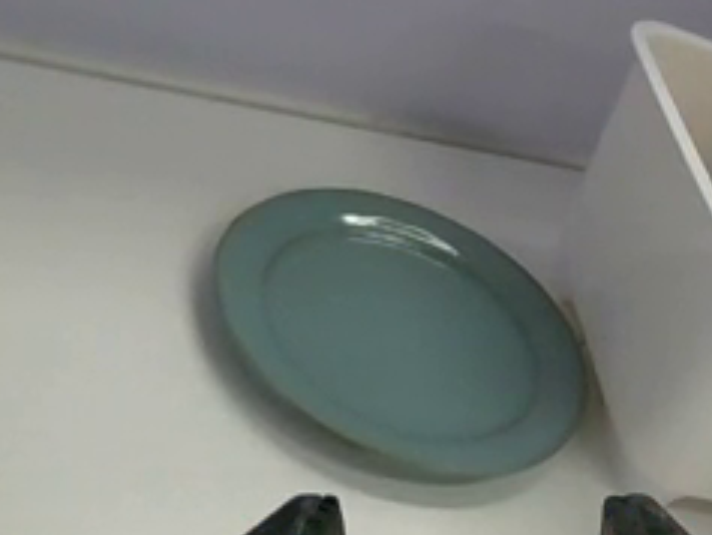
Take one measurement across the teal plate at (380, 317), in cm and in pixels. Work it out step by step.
True span ~ 21.7 cm
Edges: (221, 241), (578, 420)
Span in the image = sqrt((578 - 221)**2 + (420 - 241)**2) = 399 px
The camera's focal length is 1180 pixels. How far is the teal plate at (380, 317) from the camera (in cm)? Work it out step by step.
Depth = focal length * true span / span in the image = 1180 * 21.7 / 399 = 64.2 cm
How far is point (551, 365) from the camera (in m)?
0.687
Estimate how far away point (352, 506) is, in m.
0.564
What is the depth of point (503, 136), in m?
0.884
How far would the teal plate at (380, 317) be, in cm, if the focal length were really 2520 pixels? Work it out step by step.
Depth = focal length * true span / span in the image = 2520 * 21.7 / 399 = 137.1 cm
